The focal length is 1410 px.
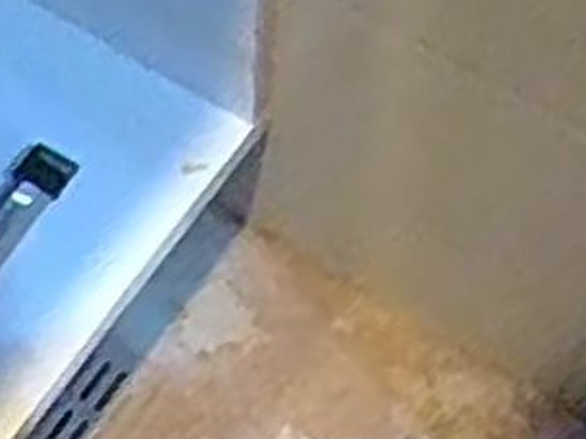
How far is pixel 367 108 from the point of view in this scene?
32.03 inches

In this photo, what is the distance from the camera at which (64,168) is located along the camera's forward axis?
2.691 ft

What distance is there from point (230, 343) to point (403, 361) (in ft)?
0.386

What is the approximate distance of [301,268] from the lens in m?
0.970

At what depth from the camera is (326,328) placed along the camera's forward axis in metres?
0.921

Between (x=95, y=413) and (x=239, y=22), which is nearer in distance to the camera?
(x=239, y=22)

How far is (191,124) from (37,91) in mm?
94

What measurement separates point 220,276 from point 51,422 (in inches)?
6.13

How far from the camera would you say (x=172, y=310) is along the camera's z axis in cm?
96.8

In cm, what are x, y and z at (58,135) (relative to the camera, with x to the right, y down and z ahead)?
(-13.8, -4.9, 82.6)

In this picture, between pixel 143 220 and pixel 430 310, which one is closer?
pixel 143 220

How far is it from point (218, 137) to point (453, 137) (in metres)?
0.138

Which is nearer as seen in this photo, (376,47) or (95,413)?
(376,47)

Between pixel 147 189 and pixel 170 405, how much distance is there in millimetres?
178

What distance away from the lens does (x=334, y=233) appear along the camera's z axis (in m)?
0.909

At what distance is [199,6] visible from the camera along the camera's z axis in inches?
30.69

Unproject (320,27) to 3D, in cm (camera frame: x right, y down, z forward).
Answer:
(1.5, -10.4, 77.5)

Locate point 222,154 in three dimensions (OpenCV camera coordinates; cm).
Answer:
(-4.2, -3.8, 82.7)

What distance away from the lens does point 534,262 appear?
0.839m

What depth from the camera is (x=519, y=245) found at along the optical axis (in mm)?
832

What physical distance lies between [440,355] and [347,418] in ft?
0.249
